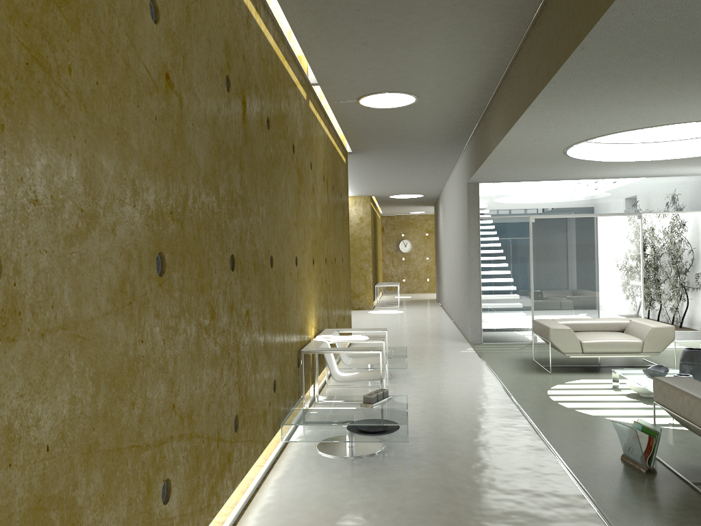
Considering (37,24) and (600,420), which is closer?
(37,24)

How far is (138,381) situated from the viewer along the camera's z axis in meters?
2.18

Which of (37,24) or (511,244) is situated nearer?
(37,24)

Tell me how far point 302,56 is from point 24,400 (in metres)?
5.08

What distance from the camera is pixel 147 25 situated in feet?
7.63

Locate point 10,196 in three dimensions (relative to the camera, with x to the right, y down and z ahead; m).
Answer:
(-0.84, -0.16, 1.49)

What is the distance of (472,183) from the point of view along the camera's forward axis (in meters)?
10.2

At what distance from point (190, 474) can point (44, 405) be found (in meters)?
1.20

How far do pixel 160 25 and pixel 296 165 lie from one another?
3.04 m

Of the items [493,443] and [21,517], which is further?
[493,443]

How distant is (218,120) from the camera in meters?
3.19

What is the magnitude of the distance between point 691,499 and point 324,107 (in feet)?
18.7

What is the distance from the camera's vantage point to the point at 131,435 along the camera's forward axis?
211 cm

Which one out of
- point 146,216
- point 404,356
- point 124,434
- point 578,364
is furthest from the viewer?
point 578,364

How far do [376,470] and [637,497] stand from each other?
1.63 m

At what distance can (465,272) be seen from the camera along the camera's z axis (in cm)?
1088

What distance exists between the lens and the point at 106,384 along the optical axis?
6.38ft

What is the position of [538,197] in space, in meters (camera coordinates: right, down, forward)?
(3.13, -1.09, 10.10)

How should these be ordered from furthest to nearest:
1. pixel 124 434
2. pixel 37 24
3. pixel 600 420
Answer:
1. pixel 600 420
2. pixel 124 434
3. pixel 37 24

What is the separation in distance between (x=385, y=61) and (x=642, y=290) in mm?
6538

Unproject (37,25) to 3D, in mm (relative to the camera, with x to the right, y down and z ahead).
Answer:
(-835, -634, 1622)

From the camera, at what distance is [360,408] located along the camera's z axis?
4.70m

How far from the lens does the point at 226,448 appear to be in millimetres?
3200
